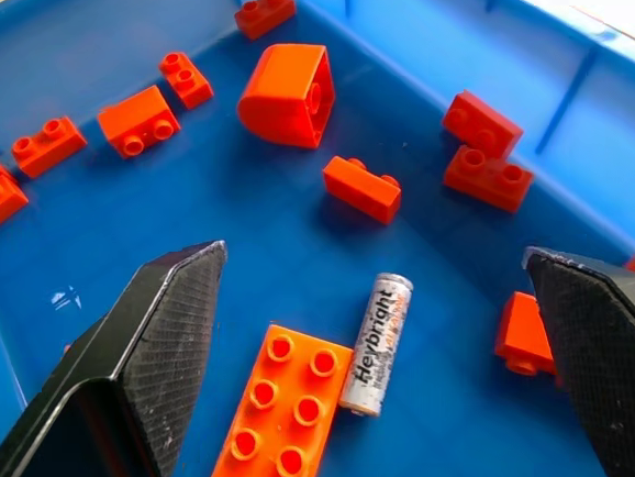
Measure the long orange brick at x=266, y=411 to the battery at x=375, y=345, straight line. 4.1 cm
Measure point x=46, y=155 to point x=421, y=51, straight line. 18.4 cm
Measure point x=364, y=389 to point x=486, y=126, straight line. 11.6 cm
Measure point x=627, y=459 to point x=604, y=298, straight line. 2.5 cm
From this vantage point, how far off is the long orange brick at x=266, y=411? 14.0 cm
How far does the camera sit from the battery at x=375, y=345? 14.5 cm
